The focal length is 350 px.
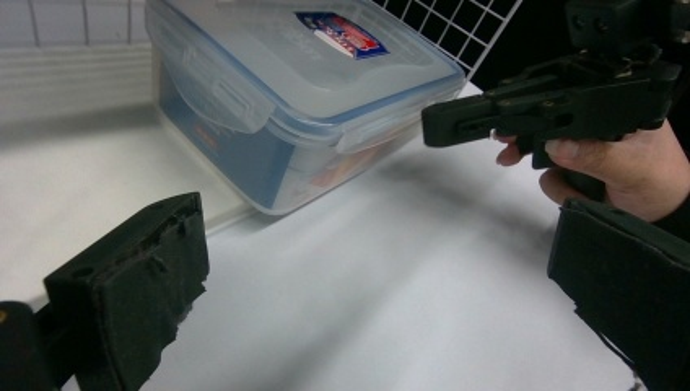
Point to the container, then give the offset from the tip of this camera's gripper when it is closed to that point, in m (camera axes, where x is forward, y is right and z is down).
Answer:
[301,80], offset (0.056, -0.030, -0.063)

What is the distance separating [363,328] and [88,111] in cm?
19.1

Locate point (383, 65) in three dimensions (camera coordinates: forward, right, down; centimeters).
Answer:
(21.0, 2.3, -7.7)

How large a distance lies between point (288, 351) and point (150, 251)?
11.3 centimetres

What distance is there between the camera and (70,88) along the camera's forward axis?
200 mm

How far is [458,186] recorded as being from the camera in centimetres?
31.4

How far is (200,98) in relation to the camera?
7.02 inches

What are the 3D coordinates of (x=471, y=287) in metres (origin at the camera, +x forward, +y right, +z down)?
(0.232, 0.083, 0.060)

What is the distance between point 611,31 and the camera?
0.19 metres

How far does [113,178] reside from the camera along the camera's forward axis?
17.2 centimetres

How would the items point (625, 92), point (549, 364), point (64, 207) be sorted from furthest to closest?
point (549, 364) → point (625, 92) → point (64, 207)

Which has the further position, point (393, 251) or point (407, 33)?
point (407, 33)

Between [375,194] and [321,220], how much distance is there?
0.06 meters

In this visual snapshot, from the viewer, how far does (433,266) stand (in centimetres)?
23.4

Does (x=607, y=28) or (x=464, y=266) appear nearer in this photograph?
(x=607, y=28)

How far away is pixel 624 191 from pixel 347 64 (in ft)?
0.61

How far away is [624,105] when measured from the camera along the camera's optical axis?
18.1 centimetres

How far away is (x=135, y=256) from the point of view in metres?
0.06
